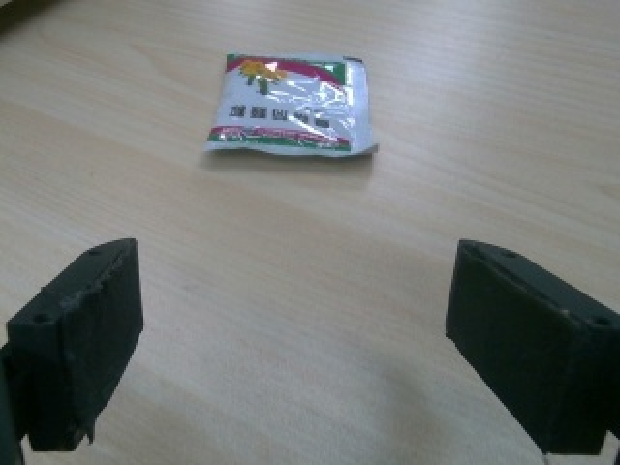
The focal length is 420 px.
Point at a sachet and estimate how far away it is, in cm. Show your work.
Position in the image: (289, 105)
Endpoints: (220, 103), (369, 106)
Size in the image = sqrt((369 - 220)**2 + (106 - 103)**2) = 149 px
Real size ~ 6.8 cm
Depth = focal length * real size / size in the image = 420 * 6.8 / 149 = 19.2 cm
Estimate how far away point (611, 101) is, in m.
0.197
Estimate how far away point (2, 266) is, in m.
0.144
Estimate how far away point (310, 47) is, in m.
0.231
